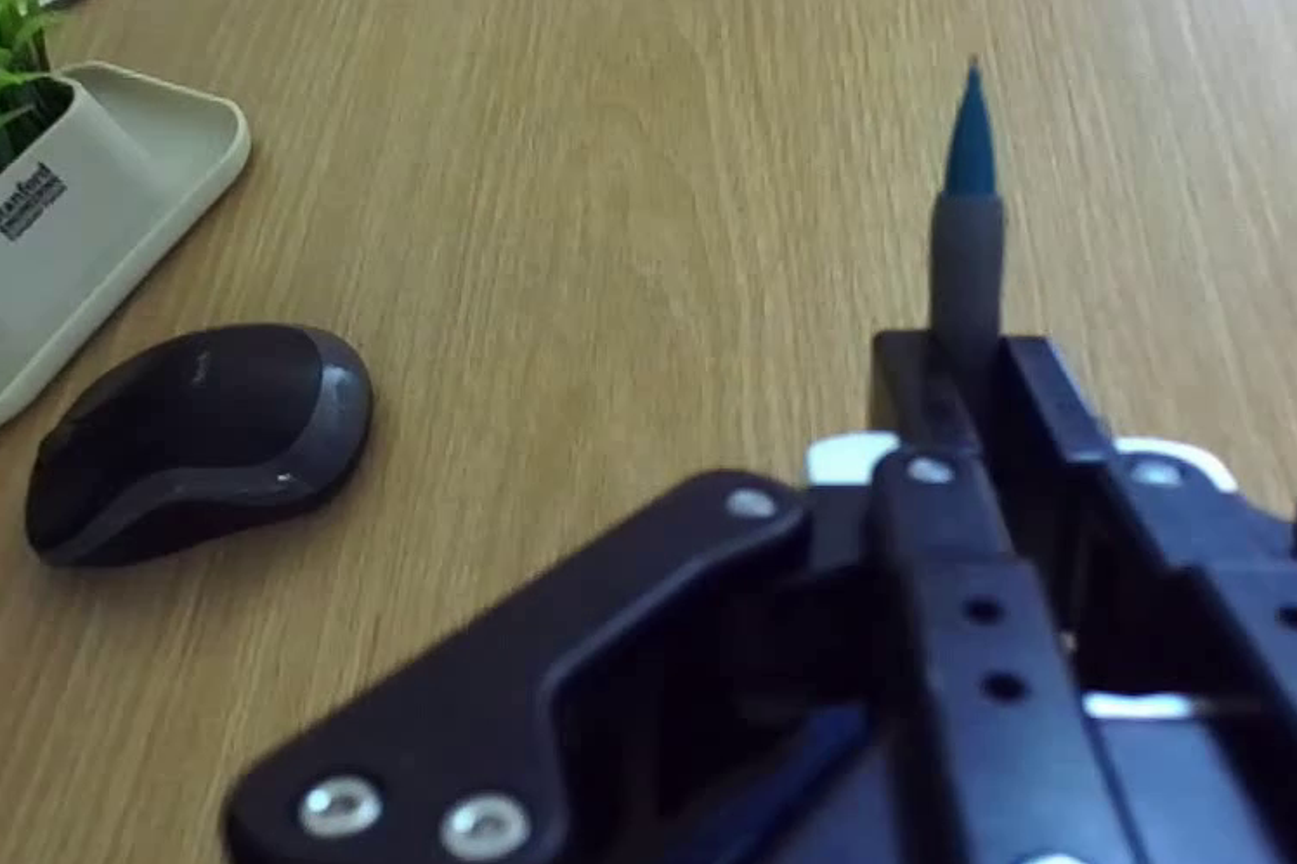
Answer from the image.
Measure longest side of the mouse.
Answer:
9.3 centimetres.
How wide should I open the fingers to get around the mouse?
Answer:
5.4 centimetres.
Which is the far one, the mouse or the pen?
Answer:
The mouse.
